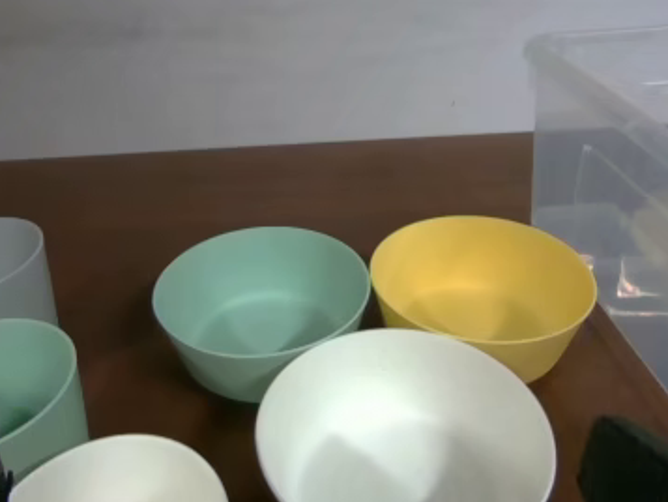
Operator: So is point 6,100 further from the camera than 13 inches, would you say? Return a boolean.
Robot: true
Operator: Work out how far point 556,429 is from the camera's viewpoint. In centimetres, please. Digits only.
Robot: 30.7
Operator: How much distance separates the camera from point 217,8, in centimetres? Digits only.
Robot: 54.5
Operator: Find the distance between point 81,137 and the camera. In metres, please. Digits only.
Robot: 0.605
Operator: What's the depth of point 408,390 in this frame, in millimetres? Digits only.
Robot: 291
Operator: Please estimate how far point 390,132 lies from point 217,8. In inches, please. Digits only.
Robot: 8.0
